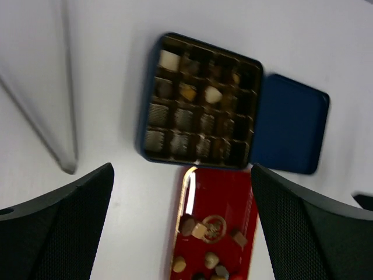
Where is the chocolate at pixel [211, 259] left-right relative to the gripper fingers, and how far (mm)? 48 mm to the right
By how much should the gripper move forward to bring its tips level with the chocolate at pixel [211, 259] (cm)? 1.9 cm
